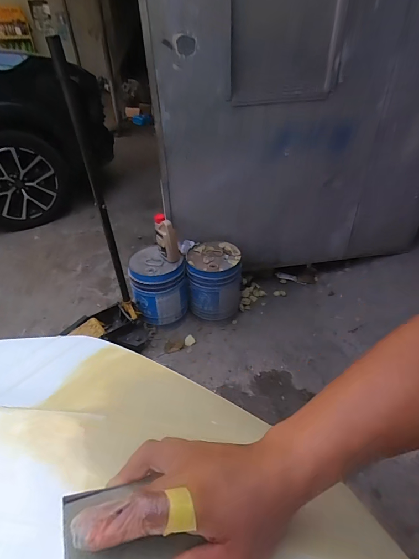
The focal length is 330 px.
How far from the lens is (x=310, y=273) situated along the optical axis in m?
1.98

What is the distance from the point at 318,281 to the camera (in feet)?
6.56

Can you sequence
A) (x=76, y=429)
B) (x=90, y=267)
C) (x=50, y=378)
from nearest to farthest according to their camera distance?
(x=76, y=429) → (x=50, y=378) → (x=90, y=267)

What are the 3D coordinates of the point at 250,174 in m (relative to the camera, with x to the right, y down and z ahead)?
(0.196, -0.509, 1.589)

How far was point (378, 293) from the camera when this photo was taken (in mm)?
2030

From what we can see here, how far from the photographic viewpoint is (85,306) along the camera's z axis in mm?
1768

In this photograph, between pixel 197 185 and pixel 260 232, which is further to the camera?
pixel 260 232

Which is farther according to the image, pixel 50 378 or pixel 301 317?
pixel 301 317

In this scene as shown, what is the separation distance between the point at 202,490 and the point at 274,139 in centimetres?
148.5

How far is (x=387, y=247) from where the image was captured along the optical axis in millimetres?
2018

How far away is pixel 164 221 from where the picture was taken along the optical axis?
141.8 cm

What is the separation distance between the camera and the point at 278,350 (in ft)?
5.05

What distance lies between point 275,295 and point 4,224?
78.42 inches

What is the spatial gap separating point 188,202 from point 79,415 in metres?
1.38

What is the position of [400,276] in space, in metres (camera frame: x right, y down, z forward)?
(1.209, -0.019, 2.082)

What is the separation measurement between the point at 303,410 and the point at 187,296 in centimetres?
140.2

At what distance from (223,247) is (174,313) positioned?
1.315 feet

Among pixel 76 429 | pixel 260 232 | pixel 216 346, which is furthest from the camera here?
pixel 260 232

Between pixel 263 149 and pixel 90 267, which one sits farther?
pixel 90 267

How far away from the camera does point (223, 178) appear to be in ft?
5.19

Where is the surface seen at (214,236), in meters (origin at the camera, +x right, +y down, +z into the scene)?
(0.028, -0.229, 1.755)

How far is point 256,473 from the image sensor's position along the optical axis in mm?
240

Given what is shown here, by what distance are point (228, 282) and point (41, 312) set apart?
1.25 metres
